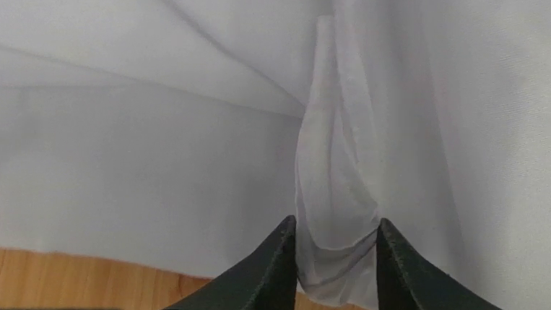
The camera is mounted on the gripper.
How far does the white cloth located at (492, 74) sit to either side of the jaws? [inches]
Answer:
1.7 right
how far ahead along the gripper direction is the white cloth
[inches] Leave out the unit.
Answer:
1.0
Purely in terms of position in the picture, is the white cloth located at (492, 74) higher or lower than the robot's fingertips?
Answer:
higher
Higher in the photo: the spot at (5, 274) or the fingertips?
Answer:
the fingertips
